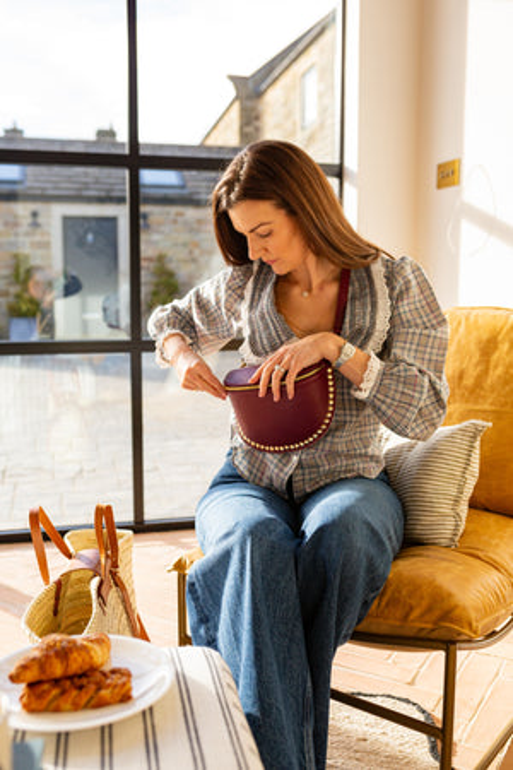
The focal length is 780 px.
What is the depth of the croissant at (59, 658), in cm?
105.1
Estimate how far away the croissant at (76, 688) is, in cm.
102.1
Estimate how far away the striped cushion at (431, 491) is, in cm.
175.6
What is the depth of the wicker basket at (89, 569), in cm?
157.2
